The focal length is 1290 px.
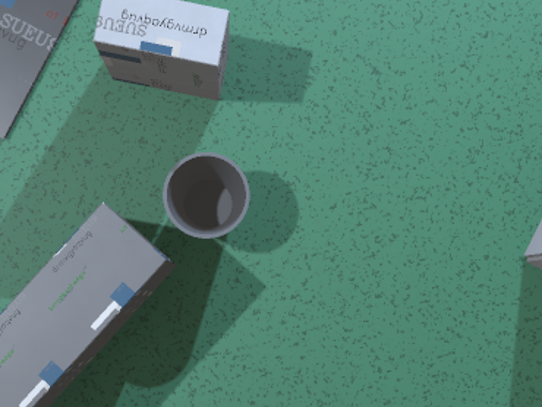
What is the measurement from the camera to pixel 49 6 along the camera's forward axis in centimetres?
111.7

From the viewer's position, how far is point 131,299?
926 millimetres

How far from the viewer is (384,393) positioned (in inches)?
43.88

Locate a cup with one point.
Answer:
(205,195)

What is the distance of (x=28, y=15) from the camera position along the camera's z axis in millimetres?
1116

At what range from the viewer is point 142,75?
1069 mm

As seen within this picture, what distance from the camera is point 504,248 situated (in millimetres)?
1127

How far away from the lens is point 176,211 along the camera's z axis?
1056mm

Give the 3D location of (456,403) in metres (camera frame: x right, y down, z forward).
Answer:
(0.161, 0.174, 1.116)

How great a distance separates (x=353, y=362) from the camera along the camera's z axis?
1116mm

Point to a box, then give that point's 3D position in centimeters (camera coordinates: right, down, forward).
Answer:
(60, 319), at (-14.9, 8.3, 92.1)
